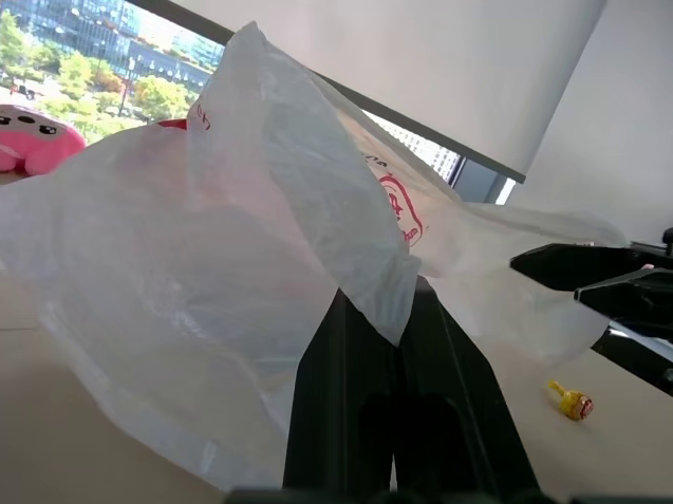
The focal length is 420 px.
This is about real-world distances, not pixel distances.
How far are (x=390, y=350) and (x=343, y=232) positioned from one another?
0.023 metres

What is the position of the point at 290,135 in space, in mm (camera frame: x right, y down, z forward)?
(-10, -26, 91)

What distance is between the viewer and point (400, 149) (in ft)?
0.609

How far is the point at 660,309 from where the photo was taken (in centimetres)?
16.9

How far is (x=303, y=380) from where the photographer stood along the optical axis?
6.4 centimetres

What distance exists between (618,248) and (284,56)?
18.5 centimetres

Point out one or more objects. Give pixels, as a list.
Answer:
- plastic bag (209, 263)

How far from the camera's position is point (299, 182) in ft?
0.281

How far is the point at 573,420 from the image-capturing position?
1.133 ft

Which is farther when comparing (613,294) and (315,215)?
(613,294)

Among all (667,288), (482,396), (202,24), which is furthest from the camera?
(202,24)

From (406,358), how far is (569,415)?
0.357 metres

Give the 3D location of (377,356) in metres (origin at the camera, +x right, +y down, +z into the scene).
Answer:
(0.006, 0.016, 0.064)

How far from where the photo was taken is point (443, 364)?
0.063 meters

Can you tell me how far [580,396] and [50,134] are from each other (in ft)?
1.880

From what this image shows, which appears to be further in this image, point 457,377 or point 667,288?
point 667,288

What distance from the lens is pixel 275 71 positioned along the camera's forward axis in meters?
0.106

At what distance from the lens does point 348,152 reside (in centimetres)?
8.6
